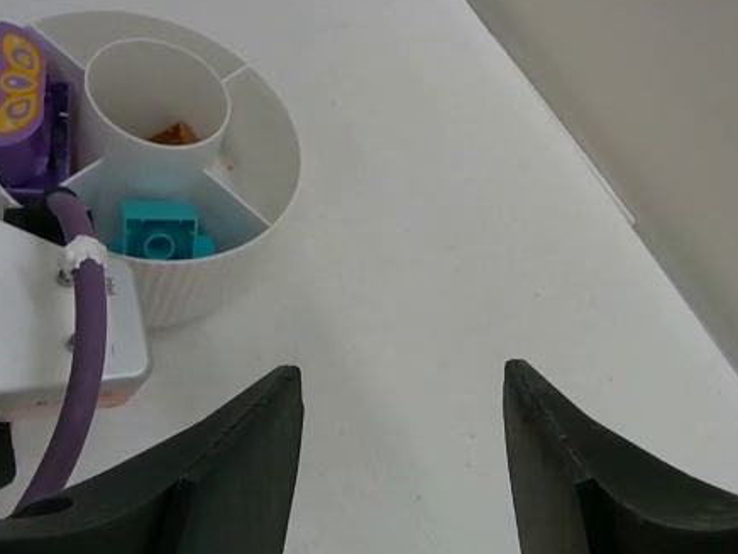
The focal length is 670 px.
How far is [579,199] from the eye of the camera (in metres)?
0.597

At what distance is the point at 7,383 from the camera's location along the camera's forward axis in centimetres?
17.4

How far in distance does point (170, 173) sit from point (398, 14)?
0.381m

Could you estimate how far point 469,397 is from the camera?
44.2 centimetres

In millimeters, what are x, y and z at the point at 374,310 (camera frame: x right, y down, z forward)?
(5, 23, 445)

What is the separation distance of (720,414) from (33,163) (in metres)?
0.530

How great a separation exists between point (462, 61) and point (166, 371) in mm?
408

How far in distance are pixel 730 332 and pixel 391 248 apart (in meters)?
0.351

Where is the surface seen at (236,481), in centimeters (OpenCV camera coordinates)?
(-1.9, 2.9, 9.6)

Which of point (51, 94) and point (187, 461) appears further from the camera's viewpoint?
point (51, 94)

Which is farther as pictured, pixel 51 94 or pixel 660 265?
pixel 660 265

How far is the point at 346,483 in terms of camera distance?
14.93 inches

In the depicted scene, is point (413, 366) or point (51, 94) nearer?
point (51, 94)

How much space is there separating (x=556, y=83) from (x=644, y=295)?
0.233 meters

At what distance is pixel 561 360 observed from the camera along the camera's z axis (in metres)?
0.494

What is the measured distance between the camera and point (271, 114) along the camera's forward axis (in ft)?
1.213

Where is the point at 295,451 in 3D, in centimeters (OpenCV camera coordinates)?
(-1.5, 3.6, 14.0)

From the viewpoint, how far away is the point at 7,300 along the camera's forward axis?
181 mm

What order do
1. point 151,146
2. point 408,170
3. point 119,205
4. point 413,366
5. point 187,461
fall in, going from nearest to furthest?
point 187,461 < point 151,146 < point 119,205 < point 413,366 < point 408,170

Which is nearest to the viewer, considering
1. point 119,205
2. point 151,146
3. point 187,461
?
point 187,461

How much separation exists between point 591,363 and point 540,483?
1.437 feet

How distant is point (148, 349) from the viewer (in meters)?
0.207

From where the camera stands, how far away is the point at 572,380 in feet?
1.601
